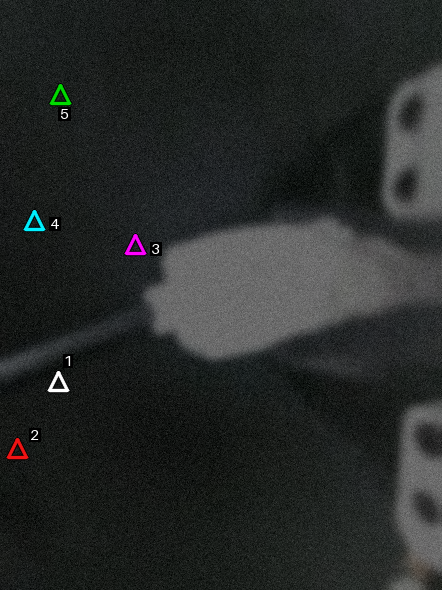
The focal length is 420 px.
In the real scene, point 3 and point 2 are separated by 54 mm, point to point.
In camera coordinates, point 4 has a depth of 93 mm.
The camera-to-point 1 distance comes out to 99 mm.
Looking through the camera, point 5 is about 93 mm away.
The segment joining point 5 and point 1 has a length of 65 mm.
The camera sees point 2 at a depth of 95 mm.
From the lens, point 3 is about 105 mm away.
